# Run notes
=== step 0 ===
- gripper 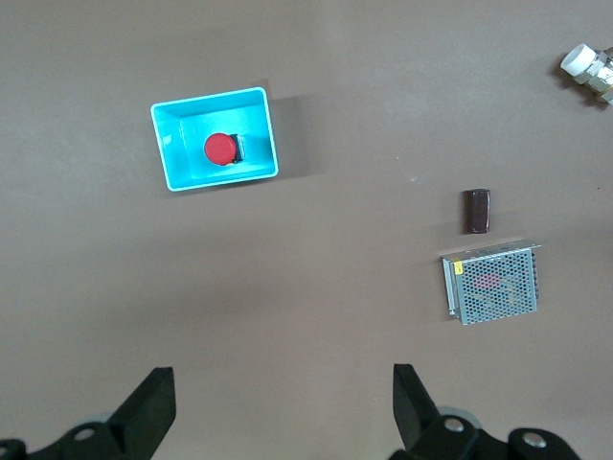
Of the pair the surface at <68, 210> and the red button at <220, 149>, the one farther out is the surface at <68, 210>.
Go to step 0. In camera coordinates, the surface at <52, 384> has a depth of 61 centimetres.
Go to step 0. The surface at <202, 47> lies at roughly 50 centimetres from the camera.
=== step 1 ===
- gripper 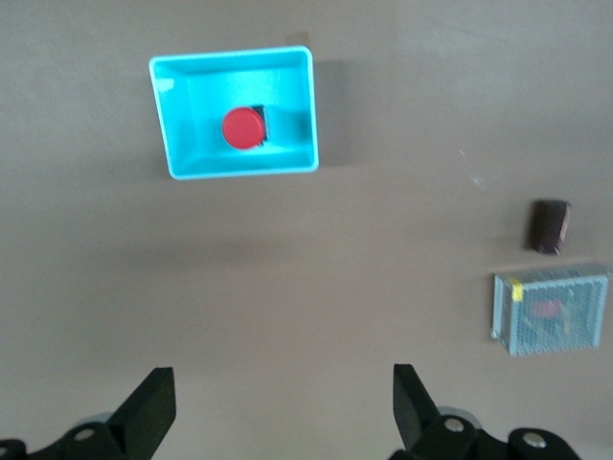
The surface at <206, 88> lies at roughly 39 centimetres from the camera.
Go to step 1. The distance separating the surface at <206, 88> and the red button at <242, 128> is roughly 10 centimetres.
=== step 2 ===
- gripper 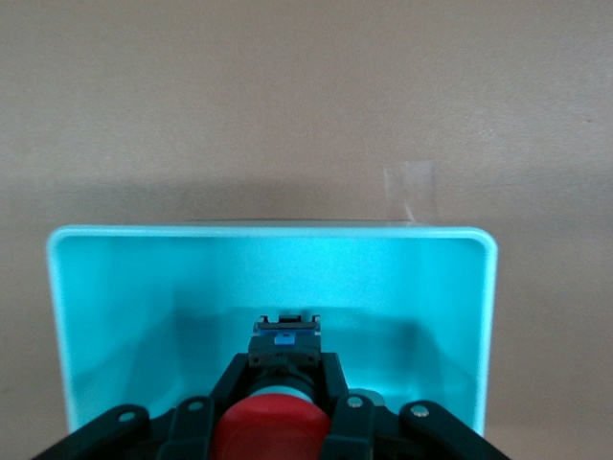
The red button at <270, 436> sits 10 centimetres from the camera.
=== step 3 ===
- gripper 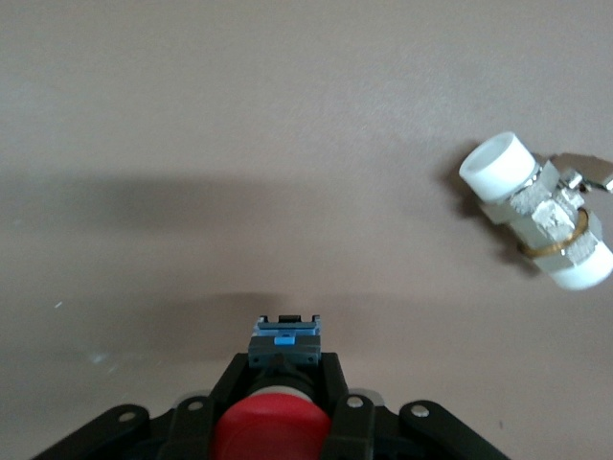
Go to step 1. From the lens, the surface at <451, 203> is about 44 centimetres away.
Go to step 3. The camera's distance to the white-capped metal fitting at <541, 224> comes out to 19 centimetres.
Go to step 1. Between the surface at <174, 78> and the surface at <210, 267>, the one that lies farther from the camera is the surface at <210, 267>.
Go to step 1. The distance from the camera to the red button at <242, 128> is 33 centimetres.
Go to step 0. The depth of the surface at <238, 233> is 55 centimetres.
